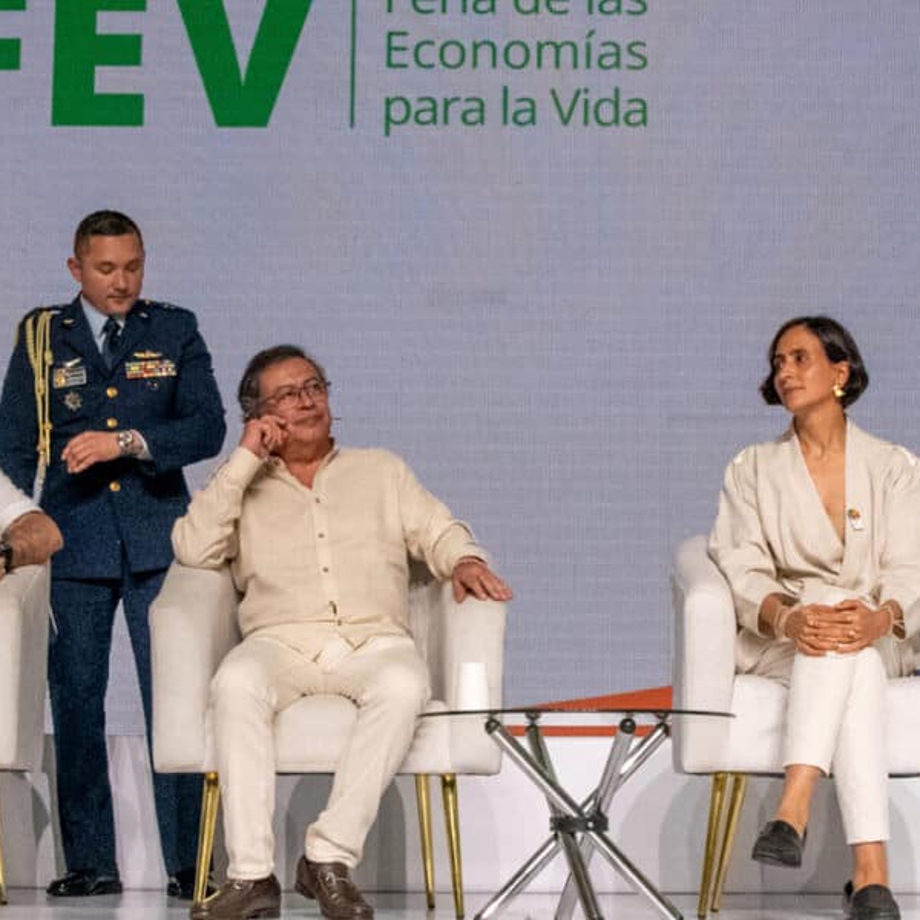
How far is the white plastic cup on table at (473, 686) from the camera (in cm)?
409.4
